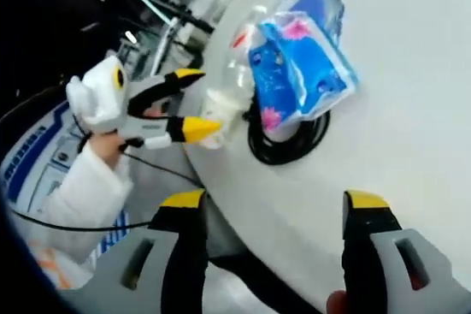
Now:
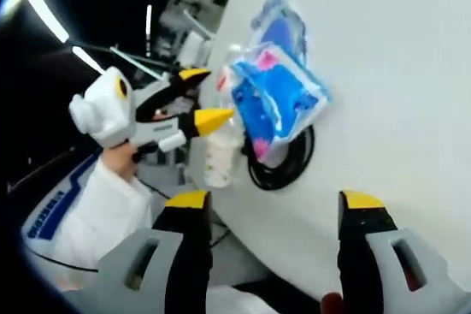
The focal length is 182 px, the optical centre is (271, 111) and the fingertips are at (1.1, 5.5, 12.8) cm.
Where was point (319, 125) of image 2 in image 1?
[338, 110]
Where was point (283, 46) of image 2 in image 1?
[316, 21]
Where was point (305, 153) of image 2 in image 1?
[316, 134]
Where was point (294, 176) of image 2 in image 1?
[298, 155]
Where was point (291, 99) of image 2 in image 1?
[317, 77]
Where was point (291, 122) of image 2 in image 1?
[315, 101]
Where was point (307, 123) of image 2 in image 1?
[331, 106]
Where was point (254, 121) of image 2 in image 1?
[268, 88]
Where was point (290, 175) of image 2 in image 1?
[294, 153]
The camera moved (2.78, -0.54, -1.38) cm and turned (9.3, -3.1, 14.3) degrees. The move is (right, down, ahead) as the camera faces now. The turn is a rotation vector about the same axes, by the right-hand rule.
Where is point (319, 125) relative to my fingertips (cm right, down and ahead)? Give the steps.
Match in image 1: (338, 110)
Lens distortion: small
With the camera's turn undone = (338, 110) rotated by (-9.3, 3.1, -14.3) degrees = (351, 121)
Disparity in x = 351 − 319 = 32 px
Pixels from centre = 351 − 271 = 80 px
Depth = (focal length × move right − pixels from centre × move ahead) ÷ disparity = (182 × 2.78 − 80 × (-1.38)) ÷ 32 = (505.96 − (-110.4)) ÷ 32 = 616.36 ÷ 32 = 19.3 cm
Right of the camera = (x − centre x) × depth ÷ focal length = (319 − 271) × 19.3 ÷ 182 = 5.1 cm
Down from the camera = (y − centre y) × depth ÷ focal length = (125 − 111) × 19.3 ÷ 182 = 1.5 cm
Offset = (right, down, depth) − fingertips = (5.1, 1.5, 19.3) − (1.1, 5.5, 12.8) = (4.0, -4.0, 6.5) cm
Would the fingertips close on that exact spot? no
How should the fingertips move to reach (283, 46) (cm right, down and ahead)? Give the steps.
Match in image 1: (316, 21)
Lens distortion: noticeable, but triangulation still works here
With the camera's turn undone = (316, 21) rotated by (-9.3, 3.1, -14.3) degrees = (304, 45)
Disparity in x = 304 − 283 = 21 px
Pixels from centre = 304 − 271 = 33 px
Depth = (focal length × move right − pixels from centre × move ahead) ÷ disparity = (182 × 2.78 − 33 × (-1.38)) ÷ 21 = (505.96 − (-45.54)) ÷ 21 = 551.5 ÷ 21 = 26.3 cm
Right of the camera ≈ 1.9 cm
Down from the camera ≈ -9.9 cm
Offset = (right, down, depth) − fingertips = (1.9, -9.9, 26.3) − (1.1, 5.5, 12.8) = (0.8, -15.4, 13.5) cm
Would the fingertips close on that exact spot? no
